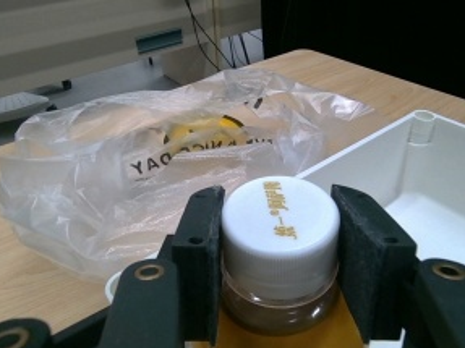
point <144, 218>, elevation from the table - 0.087 metres
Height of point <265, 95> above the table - 0.069 metres
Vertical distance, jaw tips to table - 0.146 metres
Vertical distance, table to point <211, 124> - 0.045 metres
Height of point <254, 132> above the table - 0.024 metres
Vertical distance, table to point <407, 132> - 0.067 metres
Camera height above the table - 0.225 metres
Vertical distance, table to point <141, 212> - 0.088 metres
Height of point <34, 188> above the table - 0.079 metres
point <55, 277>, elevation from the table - 0.000 metres
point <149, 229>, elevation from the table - 0.085 metres
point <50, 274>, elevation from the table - 0.000 metres
